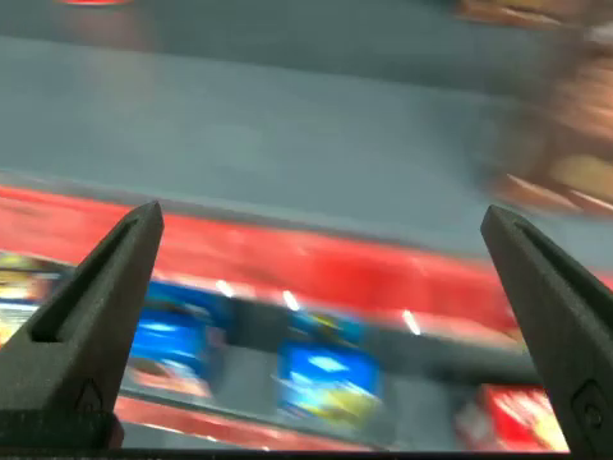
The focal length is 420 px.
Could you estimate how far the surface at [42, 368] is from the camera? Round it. 0.07 m.
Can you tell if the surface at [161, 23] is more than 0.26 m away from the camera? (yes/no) Yes.
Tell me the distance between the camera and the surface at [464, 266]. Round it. 0.20 m.
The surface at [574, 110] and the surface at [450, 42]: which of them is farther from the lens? The surface at [450, 42].
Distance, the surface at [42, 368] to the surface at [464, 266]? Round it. 0.17 m.
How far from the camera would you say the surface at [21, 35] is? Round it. 0.32 m.
